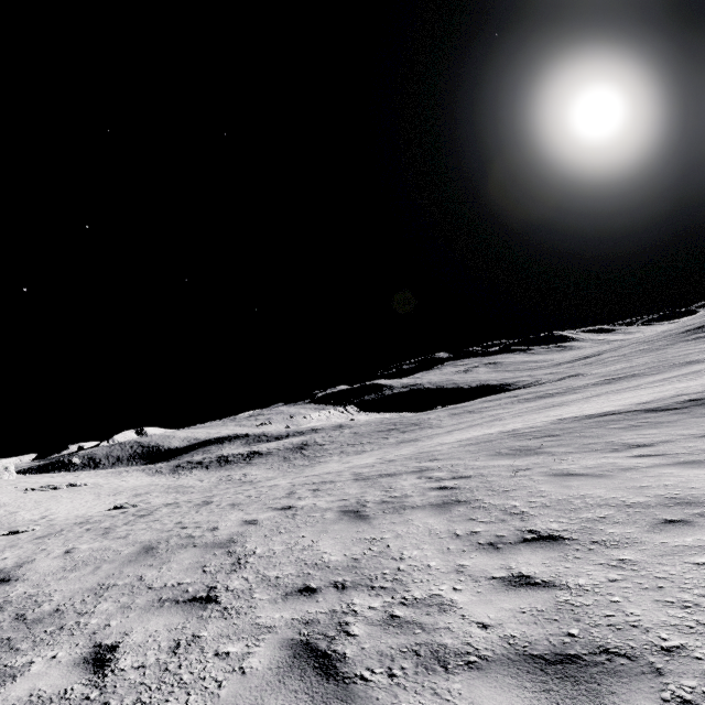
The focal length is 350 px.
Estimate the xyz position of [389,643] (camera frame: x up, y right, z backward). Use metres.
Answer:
(-2.26, 0.29, -2.74)

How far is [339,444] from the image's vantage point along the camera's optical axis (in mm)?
54156

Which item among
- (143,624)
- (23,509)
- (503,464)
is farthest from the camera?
(23,509)

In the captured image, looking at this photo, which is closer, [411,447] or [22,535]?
[22,535]

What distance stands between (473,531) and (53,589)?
660cm

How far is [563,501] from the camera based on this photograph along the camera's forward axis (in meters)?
5.14

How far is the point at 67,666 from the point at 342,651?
8.98 ft

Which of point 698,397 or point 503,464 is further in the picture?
point 698,397

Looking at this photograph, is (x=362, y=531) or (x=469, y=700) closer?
(x=469, y=700)

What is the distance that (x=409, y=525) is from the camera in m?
5.48

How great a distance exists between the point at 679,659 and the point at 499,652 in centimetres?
99

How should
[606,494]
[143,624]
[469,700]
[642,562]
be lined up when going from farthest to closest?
1. [606,494]
2. [143,624]
3. [642,562]
4. [469,700]

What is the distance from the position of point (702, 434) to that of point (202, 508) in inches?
537

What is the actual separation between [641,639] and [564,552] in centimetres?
165

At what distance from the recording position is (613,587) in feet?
9.25

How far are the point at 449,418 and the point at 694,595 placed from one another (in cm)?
5760

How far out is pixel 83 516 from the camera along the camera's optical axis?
77.5 ft

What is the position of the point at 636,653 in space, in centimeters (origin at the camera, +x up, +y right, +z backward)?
(-178, 167, -208)

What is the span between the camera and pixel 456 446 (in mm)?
15359

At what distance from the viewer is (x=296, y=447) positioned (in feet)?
197

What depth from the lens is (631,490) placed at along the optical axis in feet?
16.4

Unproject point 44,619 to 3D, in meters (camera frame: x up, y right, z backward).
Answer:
(-3.46, -3.99, -4.57)

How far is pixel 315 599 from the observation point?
3.77 m
